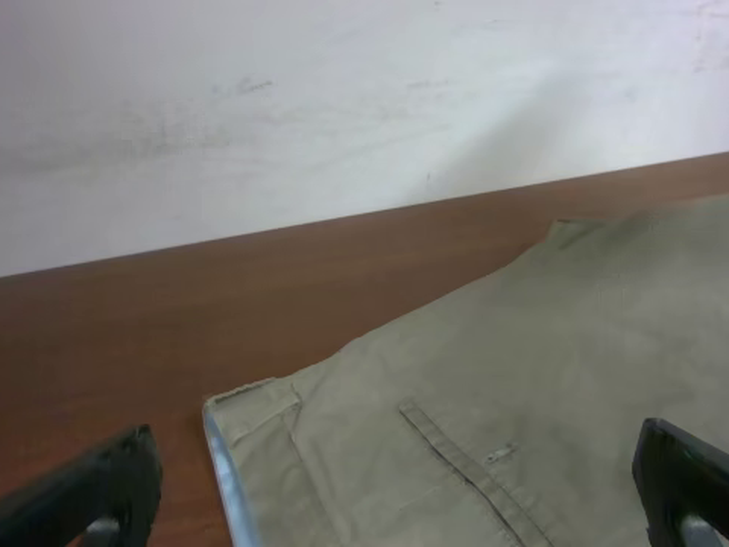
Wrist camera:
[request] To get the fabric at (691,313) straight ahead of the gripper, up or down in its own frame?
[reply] down
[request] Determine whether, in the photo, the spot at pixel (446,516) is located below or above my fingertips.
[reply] below
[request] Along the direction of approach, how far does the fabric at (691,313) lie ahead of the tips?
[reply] 0.266 m
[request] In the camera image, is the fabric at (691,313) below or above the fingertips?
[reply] above
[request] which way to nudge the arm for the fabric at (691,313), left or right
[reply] right
